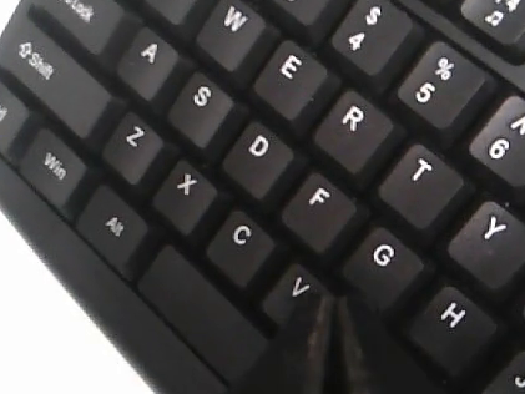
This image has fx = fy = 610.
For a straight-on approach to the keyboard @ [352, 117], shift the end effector 0.5 cm to the right and 4.3 cm up.
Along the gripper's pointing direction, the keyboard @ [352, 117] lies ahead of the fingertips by 3.2 cm.
